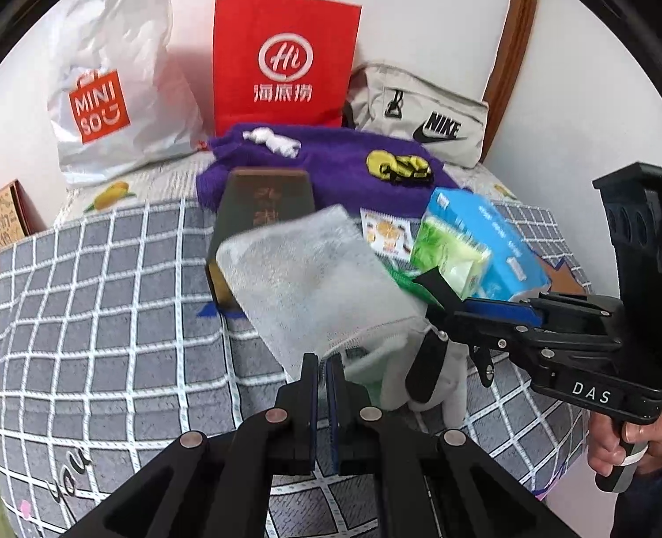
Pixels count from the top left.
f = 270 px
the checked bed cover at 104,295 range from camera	0.184 m
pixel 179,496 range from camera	0.036 m
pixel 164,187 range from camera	0.305 m
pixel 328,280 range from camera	0.142 m
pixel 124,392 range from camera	0.137 m
